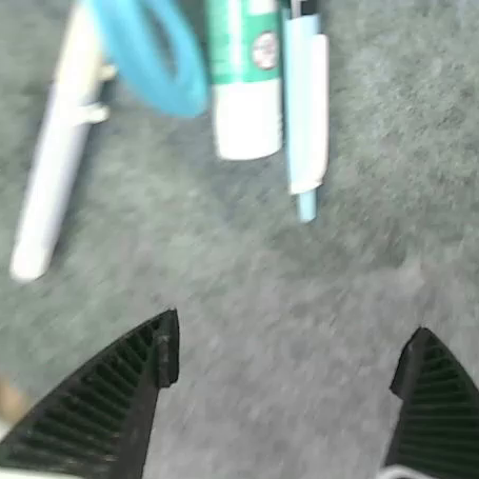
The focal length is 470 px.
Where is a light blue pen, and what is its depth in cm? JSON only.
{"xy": [306, 44], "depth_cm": 14.4}
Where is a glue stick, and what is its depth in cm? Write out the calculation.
Position in the image: (245, 67)
Opposite edges: (212, 80), (280, 78)
Size in pixels = sqrt((280 - 212)**2 + (80 - 78)**2) = 68 px
True size ~ 2.1 cm
Distance = focal length * true size / size in pixels = 470 * 2.1 / 68 = 14.5 cm
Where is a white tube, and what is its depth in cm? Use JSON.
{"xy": [81, 73], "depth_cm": 15.0}
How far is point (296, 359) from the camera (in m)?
0.200
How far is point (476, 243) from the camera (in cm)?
17.7
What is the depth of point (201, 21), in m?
0.149
